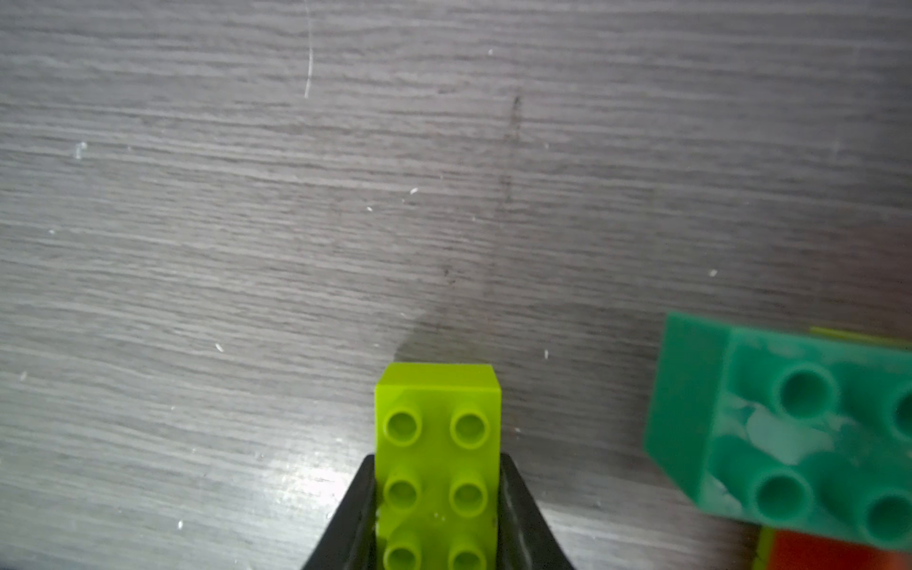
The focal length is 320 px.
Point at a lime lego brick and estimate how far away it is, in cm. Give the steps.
Location: (438, 402)
Endpoints: (375, 466), (498, 466)
Size in pixels = 498 - 375 = 123 px
True size ≈ 2.9 cm
Depth = focal length · true size / size in pixels = 320 · 2.9 / 123 = 7.5 cm
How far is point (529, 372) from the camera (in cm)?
9.6
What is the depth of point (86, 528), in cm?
11.7
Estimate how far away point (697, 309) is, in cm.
9.0
